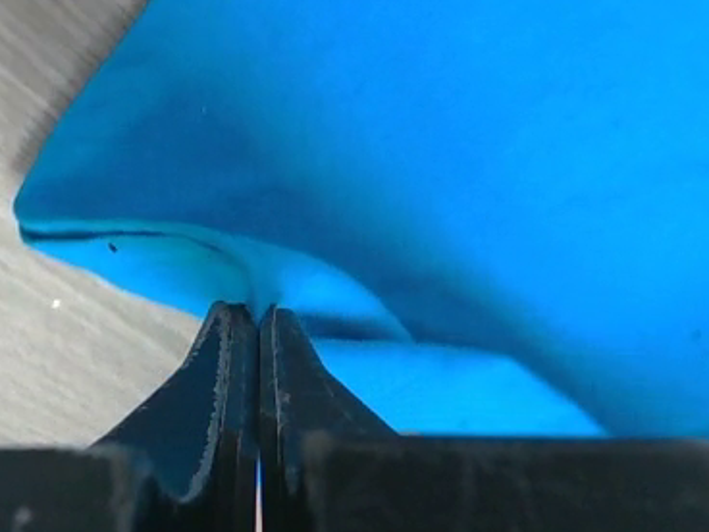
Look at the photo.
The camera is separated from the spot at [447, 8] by 26.6 cm.
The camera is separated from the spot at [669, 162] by 35.9 cm.
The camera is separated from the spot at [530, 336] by 37.7 cm.
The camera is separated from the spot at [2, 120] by 21.6 cm.
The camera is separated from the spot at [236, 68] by 24.1 cm.
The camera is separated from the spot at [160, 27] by 22.3 cm.
